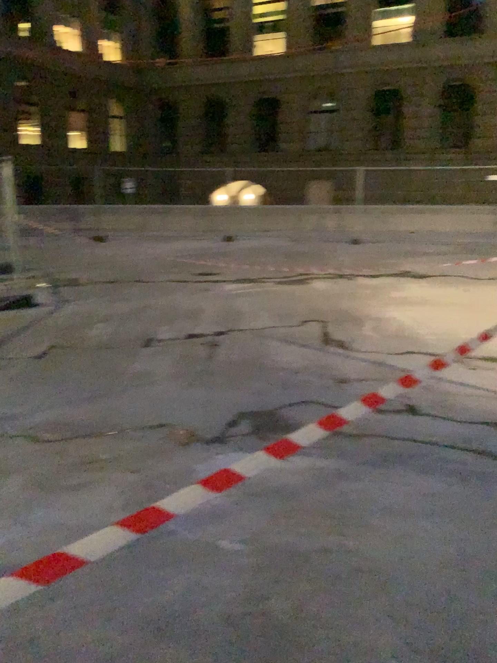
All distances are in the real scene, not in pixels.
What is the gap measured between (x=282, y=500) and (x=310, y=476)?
0.92 ft

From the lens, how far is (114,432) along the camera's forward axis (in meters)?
3.67

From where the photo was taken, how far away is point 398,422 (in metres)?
3.69

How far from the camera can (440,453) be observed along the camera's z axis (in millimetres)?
3307

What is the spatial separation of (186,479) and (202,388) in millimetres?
1389

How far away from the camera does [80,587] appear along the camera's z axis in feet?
7.44

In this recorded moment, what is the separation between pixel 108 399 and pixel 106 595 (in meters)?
2.16

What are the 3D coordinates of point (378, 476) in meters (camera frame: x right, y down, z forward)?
(0.73, 0.85, 3.06)

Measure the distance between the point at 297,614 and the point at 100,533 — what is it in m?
1.35

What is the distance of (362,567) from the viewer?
7.70ft

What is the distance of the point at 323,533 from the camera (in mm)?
2576

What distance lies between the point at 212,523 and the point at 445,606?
1.11 m

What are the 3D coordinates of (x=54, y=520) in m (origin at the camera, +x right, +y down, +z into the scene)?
(-0.95, 0.97, 2.70)

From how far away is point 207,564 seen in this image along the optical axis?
2377 mm

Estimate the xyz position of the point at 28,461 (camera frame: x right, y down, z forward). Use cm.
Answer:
(-131, 82, 329)

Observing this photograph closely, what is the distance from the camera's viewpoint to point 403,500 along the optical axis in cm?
284

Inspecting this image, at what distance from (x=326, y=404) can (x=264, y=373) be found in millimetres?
771

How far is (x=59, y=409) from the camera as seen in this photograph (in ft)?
13.3
